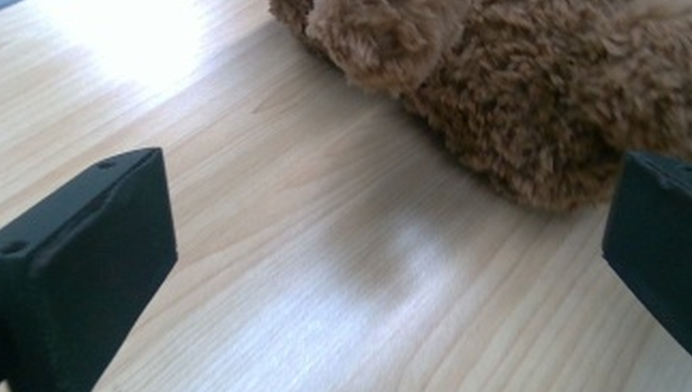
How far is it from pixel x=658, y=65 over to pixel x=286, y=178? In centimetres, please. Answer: 17.9
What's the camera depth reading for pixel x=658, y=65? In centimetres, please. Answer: 15.6
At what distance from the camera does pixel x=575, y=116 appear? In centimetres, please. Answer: 18.4
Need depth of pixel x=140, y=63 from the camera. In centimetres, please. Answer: 30.9
